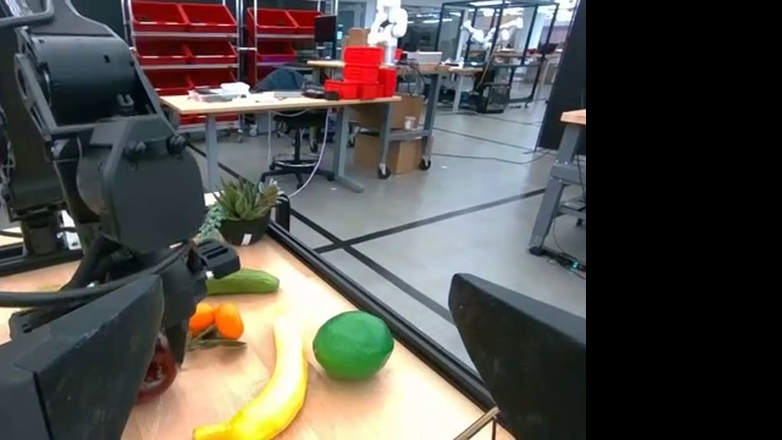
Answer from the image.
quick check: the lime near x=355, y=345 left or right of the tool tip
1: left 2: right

2

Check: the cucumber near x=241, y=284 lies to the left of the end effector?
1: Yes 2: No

1

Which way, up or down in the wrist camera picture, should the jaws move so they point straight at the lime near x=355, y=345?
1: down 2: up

1

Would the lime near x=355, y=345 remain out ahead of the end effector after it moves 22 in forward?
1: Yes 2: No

2

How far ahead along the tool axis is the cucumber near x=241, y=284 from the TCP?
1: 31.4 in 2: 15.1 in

2

